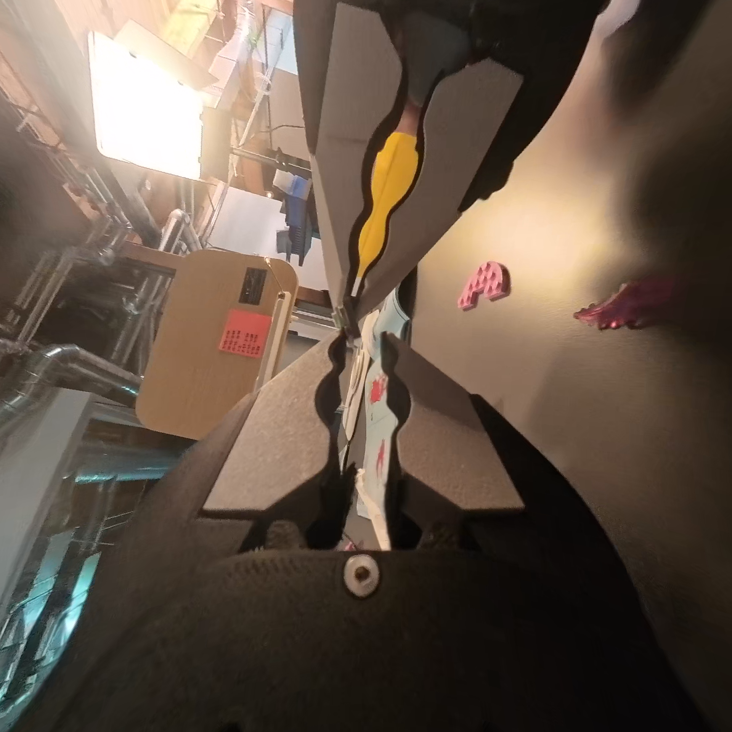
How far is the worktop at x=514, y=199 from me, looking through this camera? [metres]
about 0.178 m
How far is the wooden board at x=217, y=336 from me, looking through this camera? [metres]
about 0.546 m
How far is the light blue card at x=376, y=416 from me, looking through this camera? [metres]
about 0.358 m
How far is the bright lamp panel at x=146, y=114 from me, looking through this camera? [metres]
about 0.703 m
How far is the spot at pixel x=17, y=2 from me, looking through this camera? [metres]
about 1.588 m
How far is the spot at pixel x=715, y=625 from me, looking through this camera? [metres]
about 0.063 m
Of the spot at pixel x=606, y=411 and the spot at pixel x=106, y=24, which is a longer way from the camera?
the spot at pixel x=106, y=24
